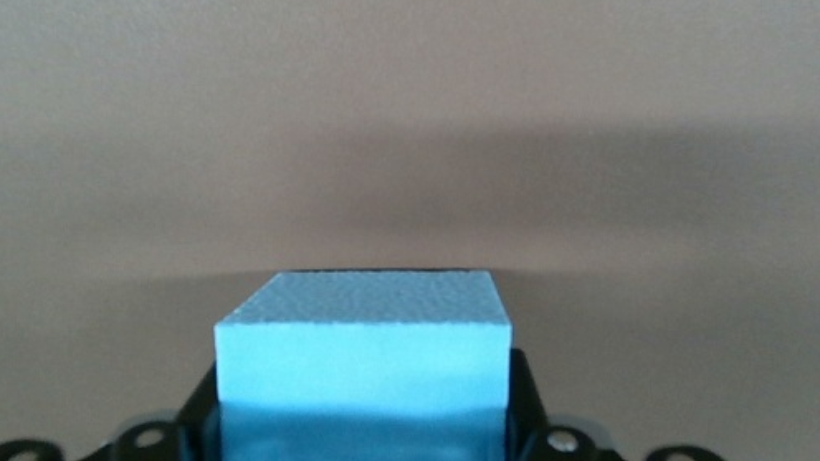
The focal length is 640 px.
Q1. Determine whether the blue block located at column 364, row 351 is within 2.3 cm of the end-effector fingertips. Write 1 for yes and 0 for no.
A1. 0

